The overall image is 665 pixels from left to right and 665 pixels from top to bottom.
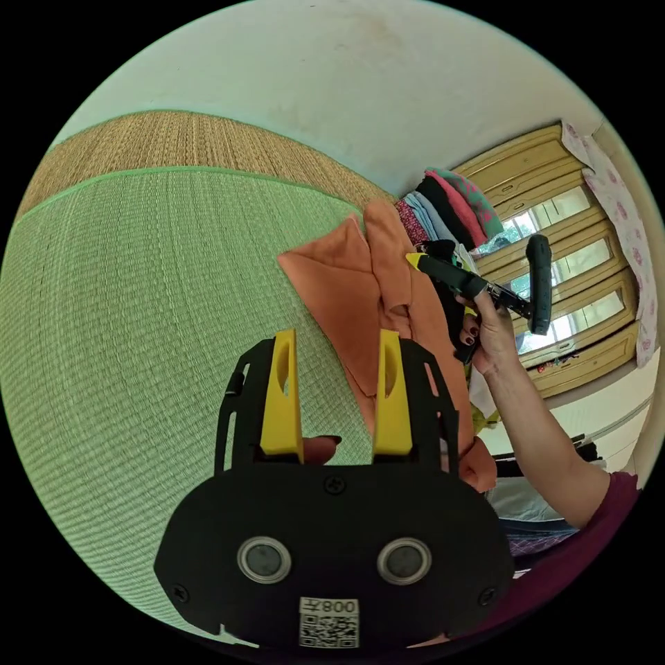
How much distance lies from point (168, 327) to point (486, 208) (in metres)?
1.083

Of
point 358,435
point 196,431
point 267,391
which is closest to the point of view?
point 267,391

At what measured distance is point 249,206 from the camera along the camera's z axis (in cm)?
23.9

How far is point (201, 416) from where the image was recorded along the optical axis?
139 millimetres

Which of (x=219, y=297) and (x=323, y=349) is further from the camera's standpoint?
(x=323, y=349)

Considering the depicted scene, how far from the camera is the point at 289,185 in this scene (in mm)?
323

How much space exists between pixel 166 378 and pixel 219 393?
51 mm

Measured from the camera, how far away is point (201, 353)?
15.6cm

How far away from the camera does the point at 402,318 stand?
32.1 centimetres

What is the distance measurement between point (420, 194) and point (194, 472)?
1112 millimetres

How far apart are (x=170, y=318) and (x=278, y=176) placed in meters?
0.365

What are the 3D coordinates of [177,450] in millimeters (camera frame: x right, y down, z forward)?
(-133, 94, 115)

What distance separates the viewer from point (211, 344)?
0.164 m

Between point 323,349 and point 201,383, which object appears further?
point 323,349

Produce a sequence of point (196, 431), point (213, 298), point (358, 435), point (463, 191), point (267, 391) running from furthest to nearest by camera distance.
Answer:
1. point (463, 191)
2. point (358, 435)
3. point (213, 298)
4. point (196, 431)
5. point (267, 391)

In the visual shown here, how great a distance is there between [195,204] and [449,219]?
0.935m

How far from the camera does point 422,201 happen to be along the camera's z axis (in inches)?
27.88

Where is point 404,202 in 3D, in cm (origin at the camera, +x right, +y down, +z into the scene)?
(33.2, -64.8, 76.0)

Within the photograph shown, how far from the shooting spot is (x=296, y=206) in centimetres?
31.7

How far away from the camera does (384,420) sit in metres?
0.070

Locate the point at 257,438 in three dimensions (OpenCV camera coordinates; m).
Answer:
(-0.029, 0.037, 0.064)

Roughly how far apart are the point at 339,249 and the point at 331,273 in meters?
0.066

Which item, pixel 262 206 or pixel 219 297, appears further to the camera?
pixel 262 206
